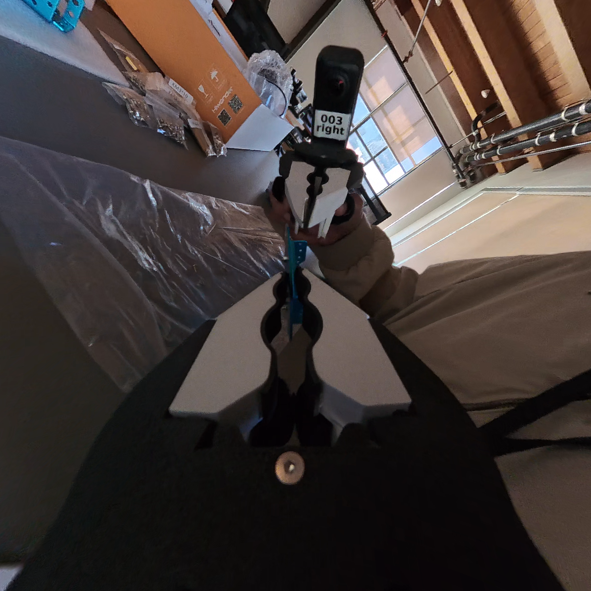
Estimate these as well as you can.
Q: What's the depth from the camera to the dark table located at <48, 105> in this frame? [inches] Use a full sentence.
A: The z-distance from the camera to the dark table located at <48, 105> is 6 inches.
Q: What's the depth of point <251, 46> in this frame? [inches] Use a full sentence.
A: The z-distance from the camera to point <251, 46> is 69 inches.
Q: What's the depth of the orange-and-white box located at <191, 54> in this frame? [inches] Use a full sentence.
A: The z-distance from the camera to the orange-and-white box located at <191, 54> is 13 inches.
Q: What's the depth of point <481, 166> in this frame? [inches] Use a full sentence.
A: The z-distance from the camera to point <481, 166> is 194 inches.
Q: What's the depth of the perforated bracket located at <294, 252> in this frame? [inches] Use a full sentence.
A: The z-distance from the camera to the perforated bracket located at <294, 252> is 6 inches.
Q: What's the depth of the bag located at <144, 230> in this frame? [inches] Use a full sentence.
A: The z-distance from the camera to the bag located at <144, 230> is 7 inches.
